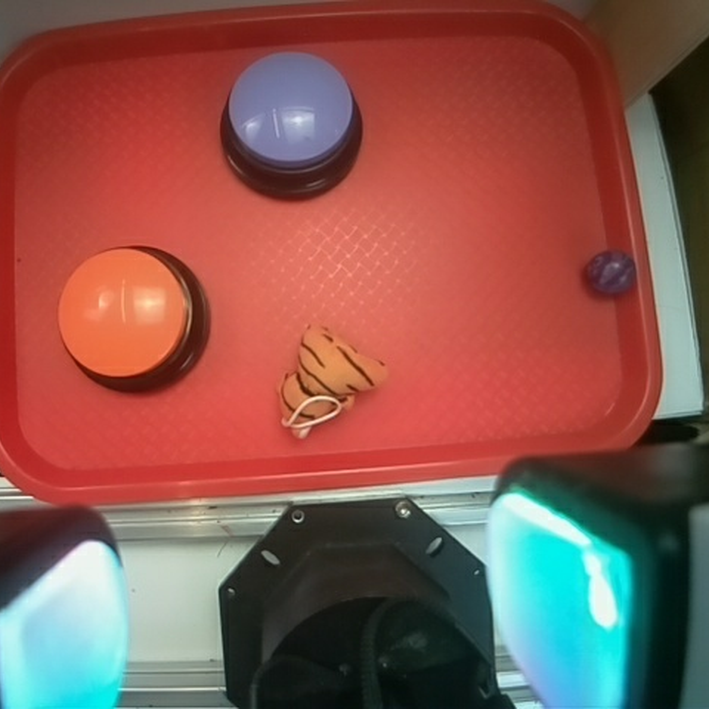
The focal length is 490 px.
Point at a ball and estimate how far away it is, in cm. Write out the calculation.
Location: (609, 272)
Edge pixels: (584, 273), (635, 273)
Apparent size = 635 - 584 = 51 px
Real size ≈ 3.3 cm
Distance from the camera = focal length · real size / apparent size = 490 · 3.3 / 51 = 31.7 cm
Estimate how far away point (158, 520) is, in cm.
32.4
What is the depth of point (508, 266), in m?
0.34
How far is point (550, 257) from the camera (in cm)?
33.7
